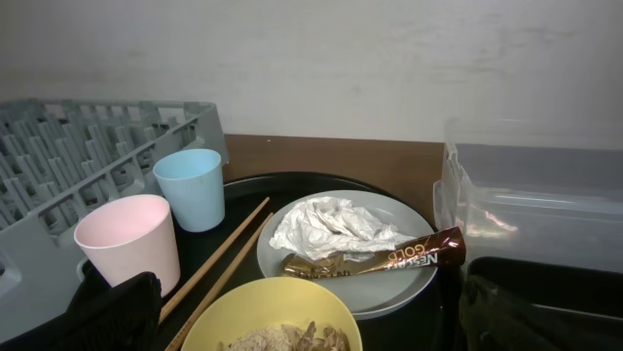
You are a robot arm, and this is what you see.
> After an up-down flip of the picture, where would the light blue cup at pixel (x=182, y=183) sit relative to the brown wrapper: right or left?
left
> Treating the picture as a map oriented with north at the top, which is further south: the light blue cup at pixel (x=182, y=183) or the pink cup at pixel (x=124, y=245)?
the pink cup
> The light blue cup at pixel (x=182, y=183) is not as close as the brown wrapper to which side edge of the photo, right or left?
right
